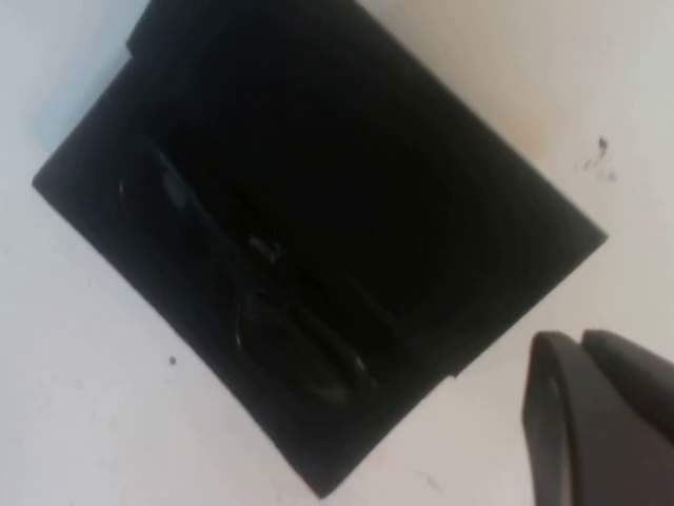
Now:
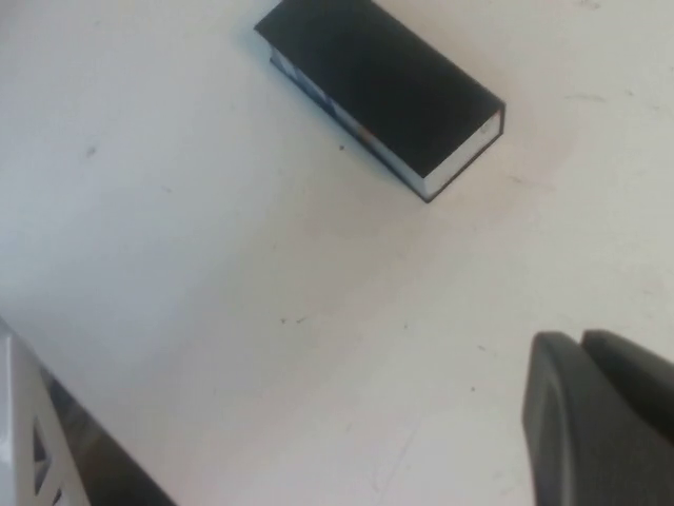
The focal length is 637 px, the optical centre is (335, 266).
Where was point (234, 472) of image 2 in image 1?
out of view
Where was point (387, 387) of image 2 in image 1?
out of view
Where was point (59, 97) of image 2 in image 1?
out of view
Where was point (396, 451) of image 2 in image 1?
out of view
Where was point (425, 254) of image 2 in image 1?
out of view
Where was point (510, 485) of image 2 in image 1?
out of view
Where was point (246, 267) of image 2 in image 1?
out of view
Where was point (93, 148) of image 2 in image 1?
out of view
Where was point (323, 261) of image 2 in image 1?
out of view
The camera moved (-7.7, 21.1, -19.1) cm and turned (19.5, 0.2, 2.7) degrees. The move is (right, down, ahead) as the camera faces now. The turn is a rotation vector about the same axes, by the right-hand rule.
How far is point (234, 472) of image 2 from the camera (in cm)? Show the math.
Same point in image 1: out of view, so can't triangulate
Estimated depth ≈ 37.7 cm
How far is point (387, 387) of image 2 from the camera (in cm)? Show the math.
Same point in image 1: out of view, so can't triangulate
Estimated depth ≈ 37.2 cm
